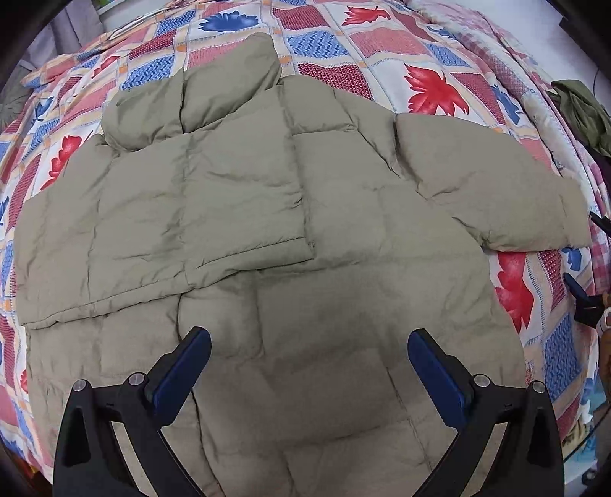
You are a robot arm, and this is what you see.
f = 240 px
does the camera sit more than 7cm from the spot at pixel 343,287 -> yes
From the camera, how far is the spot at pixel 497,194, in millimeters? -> About 166mm from the camera.
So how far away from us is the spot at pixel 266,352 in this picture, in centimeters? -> It's 14.1cm away.
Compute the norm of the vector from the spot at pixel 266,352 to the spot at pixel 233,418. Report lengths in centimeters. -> The distance is about 5.1cm.
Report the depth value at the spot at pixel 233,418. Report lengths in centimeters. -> Close to 12.2cm.
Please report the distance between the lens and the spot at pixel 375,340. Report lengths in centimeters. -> 14.4cm or so.
